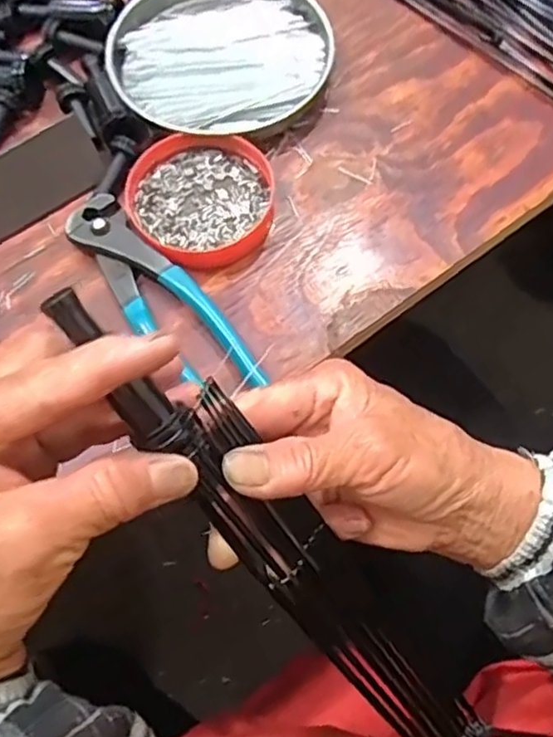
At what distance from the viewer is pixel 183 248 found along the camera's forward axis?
35.8 centimetres

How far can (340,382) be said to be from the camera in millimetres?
280

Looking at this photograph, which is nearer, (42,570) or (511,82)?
(42,570)

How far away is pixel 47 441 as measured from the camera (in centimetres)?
24.7

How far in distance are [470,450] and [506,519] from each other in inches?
1.35

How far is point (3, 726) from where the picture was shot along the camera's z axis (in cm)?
20.6

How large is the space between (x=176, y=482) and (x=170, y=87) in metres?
0.272

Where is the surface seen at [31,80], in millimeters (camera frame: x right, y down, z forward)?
(-144, -169, 398)

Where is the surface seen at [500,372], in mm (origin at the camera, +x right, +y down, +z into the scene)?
(414, 7, 1185)

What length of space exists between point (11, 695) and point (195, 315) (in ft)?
0.642

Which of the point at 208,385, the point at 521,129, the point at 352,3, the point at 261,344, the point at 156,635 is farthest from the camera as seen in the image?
the point at 156,635

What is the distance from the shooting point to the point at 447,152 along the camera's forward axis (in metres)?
0.387

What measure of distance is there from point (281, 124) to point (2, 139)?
0.552 ft

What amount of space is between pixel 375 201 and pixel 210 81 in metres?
0.128

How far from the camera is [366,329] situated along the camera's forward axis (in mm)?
343

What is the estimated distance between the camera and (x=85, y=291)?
364 mm

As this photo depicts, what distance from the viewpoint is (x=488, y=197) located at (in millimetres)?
371

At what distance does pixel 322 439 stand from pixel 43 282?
0.197 m

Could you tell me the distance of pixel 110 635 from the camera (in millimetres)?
611

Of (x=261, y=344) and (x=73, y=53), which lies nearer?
(x=261, y=344)

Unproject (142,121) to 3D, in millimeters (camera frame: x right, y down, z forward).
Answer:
(-78, -143, 389)

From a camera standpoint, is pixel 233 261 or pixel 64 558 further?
pixel 233 261

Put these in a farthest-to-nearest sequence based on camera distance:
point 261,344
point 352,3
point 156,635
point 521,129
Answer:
point 156,635 > point 352,3 > point 521,129 > point 261,344
